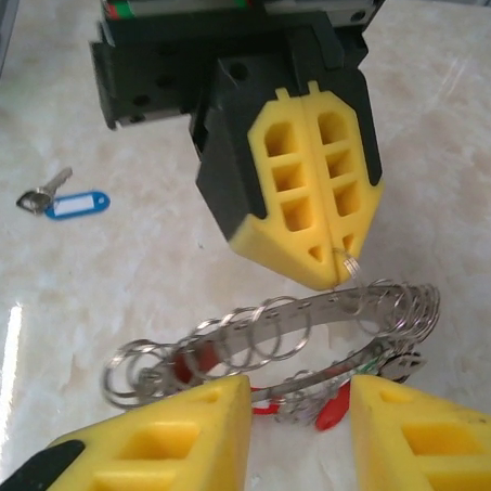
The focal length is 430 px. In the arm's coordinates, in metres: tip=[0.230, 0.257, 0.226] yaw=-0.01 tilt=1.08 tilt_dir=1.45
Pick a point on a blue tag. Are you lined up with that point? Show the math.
Blue tag: at (90, 203)
Going straight down, the gripper lands at: (228, 487)
Gap right in the picture ≈ -0.133 m
Gap up in the picture ≈ 0.201 m
Picture right, in the arm's axes = (cos(yaw), sin(yaw)) = (cos(-0.01), sin(-0.01)) = (1.000, -0.010)
Picture up, in the arm's axes = (-sin(yaw), cos(yaw)) = (0.010, 1.000)
Move = gap right * picture right + gap up * picture up = -0.133 * (1.000, -0.010) + 0.201 * (0.010, 1.000) = (-0.131, 0.202) m
Goal = tip + move = (0.230, 0.257) + (-0.131, 0.202) = (0.099, 0.459) m
Length of the move = sqrt((-0.131)^2 + 0.202^2) = 0.241 m
Lined up (within 0.02 m)? 0.241 >= 0.02, so no
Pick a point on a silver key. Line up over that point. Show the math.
Silver key: at (37, 198)
Going straight down, the gripper lands at: (228, 487)
Gap right in the picture ≈ -0.173 m
Gap up in the picture ≈ 0.198 m
Picture right, in the arm's axes = (cos(yaw), sin(yaw)) = (cos(-0.01), sin(-0.01)) = (1.000, -0.010)
Picture up, in the arm's axes = (-sin(yaw), cos(yaw)) = (0.010, 1.000)
Move = gap right * picture right + gap up * picture up = -0.173 * (1.000, -0.010) + 0.198 * (0.010, 1.000) = (-0.171, 0.200) m
Goal = tip + move = (0.230, 0.257) + (-0.171, 0.200) = (0.059, 0.457) m
Length of the move = sqrt((-0.171)^2 + 0.200^2) = 0.263 m
Lined up already (within 0.02 m)? 0.263 >= 0.02, so no
